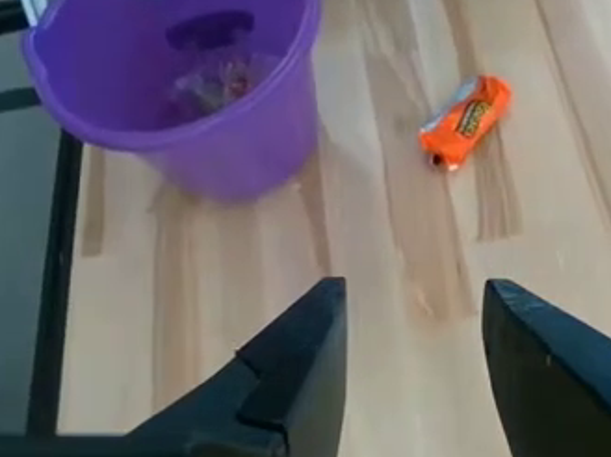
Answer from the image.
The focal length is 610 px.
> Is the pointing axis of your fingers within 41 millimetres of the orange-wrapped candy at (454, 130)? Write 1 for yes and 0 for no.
0
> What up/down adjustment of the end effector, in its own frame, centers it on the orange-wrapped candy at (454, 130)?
38 millimetres down
